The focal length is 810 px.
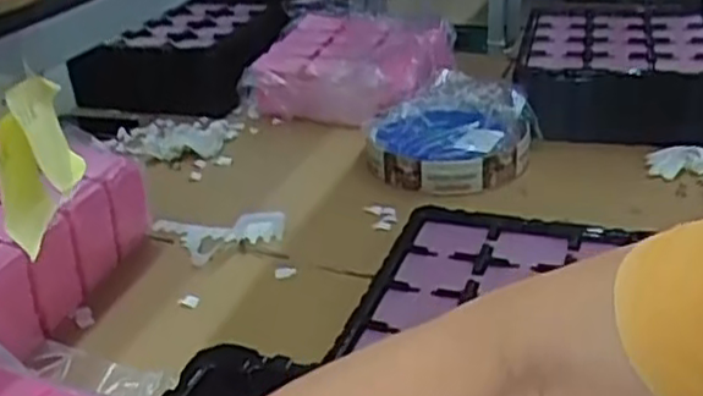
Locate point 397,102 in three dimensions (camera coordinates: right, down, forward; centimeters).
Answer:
(6.2, -12.8, 107.6)

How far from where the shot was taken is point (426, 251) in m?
0.949

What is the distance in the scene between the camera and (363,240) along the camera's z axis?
1.007m

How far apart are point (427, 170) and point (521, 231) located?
15.3 cm

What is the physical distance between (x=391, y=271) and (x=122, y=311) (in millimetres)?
324

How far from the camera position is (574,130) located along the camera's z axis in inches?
42.85

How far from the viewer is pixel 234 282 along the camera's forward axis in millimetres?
957

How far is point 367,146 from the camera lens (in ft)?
3.432

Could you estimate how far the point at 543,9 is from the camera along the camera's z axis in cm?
100.0

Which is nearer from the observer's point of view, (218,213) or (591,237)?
(591,237)

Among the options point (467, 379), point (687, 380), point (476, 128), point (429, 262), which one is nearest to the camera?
point (687, 380)

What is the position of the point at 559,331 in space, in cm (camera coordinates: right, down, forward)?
(8.3, 5.3, 32.1)

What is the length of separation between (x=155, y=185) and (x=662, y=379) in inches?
35.59

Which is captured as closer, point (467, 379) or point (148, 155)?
point (467, 379)

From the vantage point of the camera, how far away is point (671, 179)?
1.110 metres

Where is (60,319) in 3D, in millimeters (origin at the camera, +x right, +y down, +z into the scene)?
(-317, 133, 880)

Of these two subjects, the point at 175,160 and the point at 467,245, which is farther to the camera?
the point at 175,160

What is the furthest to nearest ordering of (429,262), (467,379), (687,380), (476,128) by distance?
(476,128), (429,262), (467,379), (687,380)

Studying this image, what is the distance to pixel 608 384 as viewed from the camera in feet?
0.980

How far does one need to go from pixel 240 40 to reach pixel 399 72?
227 mm

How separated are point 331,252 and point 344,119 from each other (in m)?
0.215

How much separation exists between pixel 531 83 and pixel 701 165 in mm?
305

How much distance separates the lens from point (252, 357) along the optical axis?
0.552 metres
